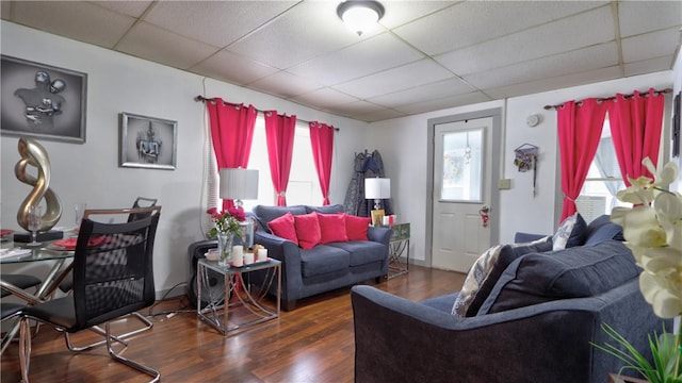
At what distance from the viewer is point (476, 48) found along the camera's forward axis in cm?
271

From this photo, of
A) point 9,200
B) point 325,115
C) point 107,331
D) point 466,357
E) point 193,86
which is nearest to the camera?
point 466,357

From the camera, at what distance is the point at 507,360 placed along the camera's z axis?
100cm

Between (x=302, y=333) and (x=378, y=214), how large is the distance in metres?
2.14

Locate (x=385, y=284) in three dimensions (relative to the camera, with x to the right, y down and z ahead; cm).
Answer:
(54, 114, 385)

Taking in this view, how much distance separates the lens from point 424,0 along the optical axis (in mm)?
2047

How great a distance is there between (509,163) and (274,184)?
305 centimetres

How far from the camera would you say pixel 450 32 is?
96.0 inches

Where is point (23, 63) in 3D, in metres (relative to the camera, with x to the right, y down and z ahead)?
(-2.45, -0.99, 2.44)

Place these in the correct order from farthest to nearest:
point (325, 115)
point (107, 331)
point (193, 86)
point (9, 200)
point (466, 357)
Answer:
point (325, 115)
point (193, 86)
point (9, 200)
point (107, 331)
point (466, 357)

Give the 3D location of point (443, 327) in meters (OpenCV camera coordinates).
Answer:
(0.38, 0.50, 1.15)

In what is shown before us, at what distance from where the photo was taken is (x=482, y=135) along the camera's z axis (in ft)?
14.0

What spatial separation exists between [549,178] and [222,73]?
3932 mm

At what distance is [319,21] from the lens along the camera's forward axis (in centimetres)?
231

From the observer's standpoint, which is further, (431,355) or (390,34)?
(390,34)

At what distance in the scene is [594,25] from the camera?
2289 millimetres

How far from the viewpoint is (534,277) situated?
108 centimetres

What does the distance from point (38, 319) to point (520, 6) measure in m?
3.43

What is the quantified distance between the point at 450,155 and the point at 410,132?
2.45ft

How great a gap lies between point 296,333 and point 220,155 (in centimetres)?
209

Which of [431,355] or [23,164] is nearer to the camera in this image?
[431,355]

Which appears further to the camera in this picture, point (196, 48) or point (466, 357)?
point (196, 48)

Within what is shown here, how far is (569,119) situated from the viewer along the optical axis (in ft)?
11.6
